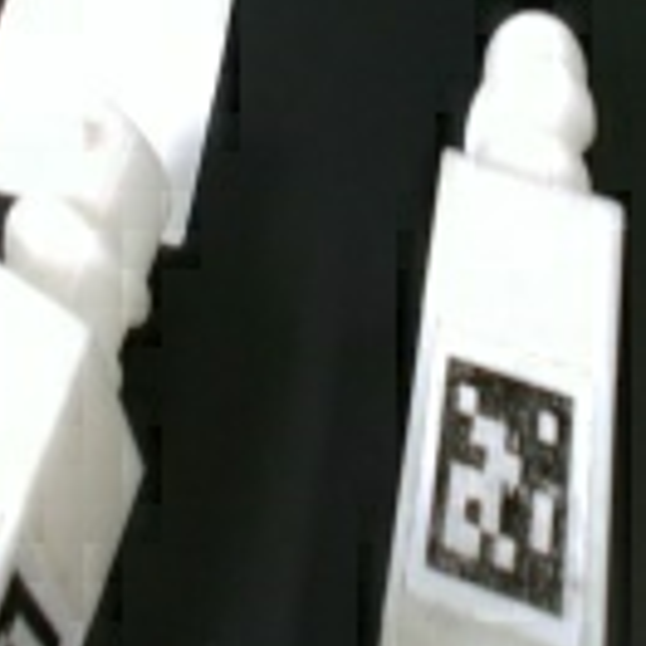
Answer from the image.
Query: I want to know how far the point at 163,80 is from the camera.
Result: About 0.173 m.
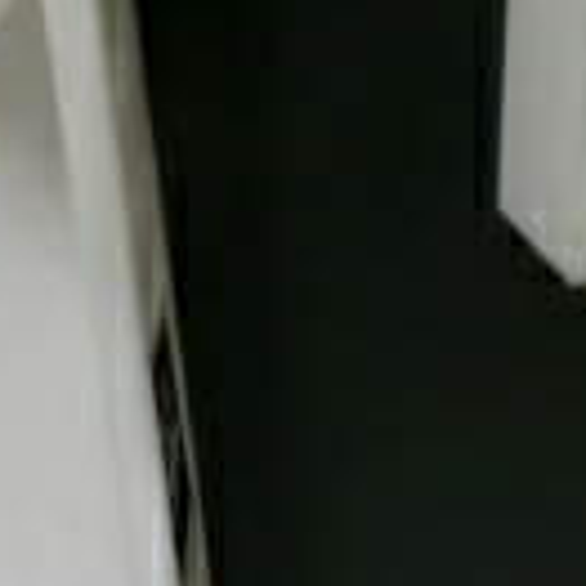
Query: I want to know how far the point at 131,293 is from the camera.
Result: About 0.096 m.
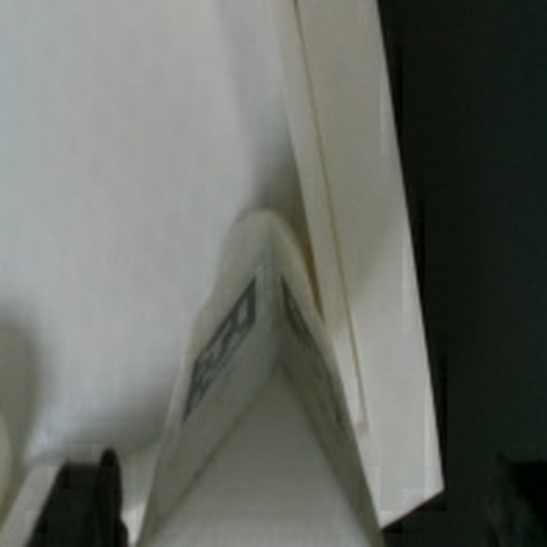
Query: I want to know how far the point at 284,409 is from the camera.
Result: About 0.068 m.
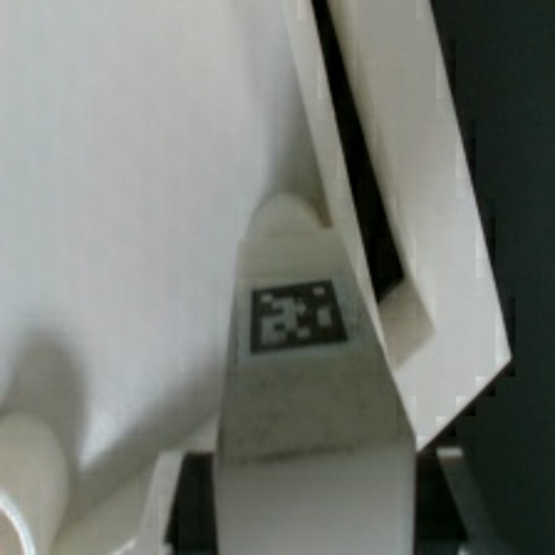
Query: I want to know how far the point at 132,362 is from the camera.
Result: About 0.148 m.
